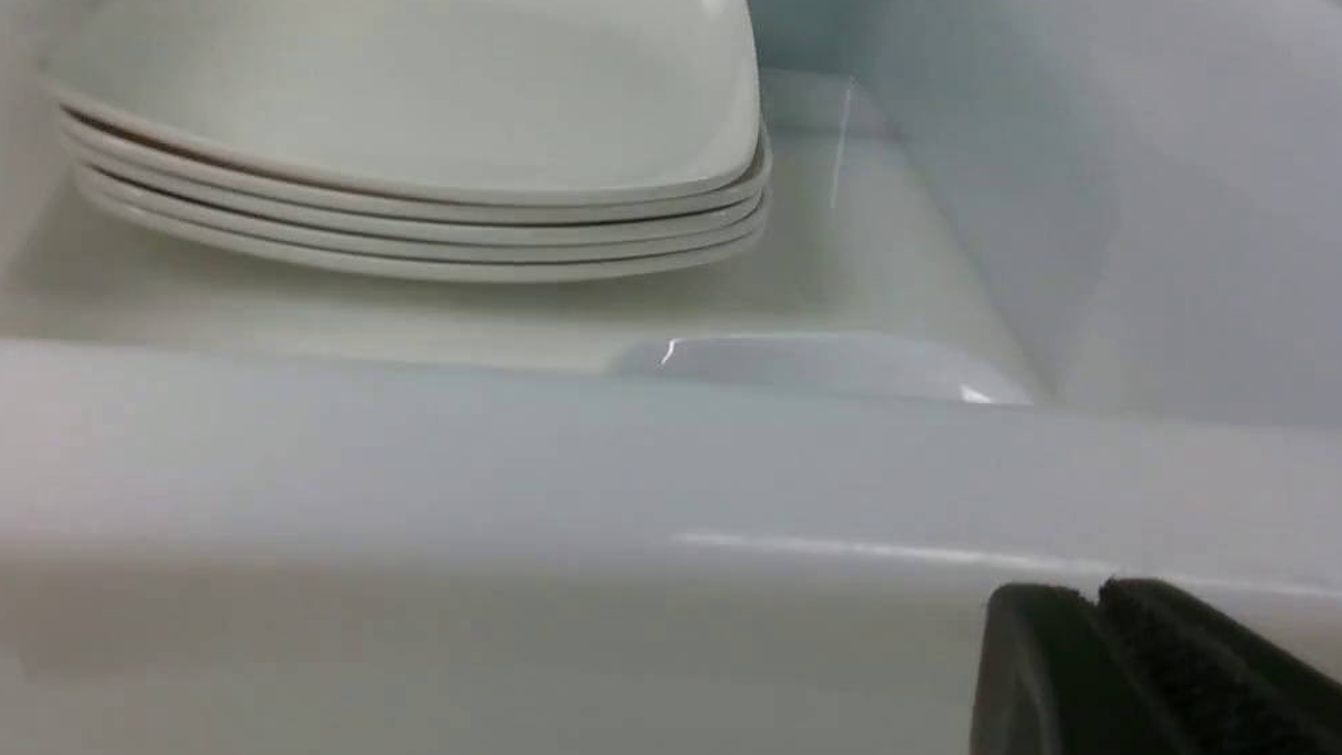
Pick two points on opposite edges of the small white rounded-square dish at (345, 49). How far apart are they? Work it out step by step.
True span: about 23.9 cm
Opposite edges: (97, 13), (760, 107)
Span in the image = sqrt((760 - 97)^2 + (107 - 13)^2) = 670 px
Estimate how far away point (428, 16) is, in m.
0.529
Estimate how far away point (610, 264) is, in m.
0.377
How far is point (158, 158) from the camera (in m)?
0.353
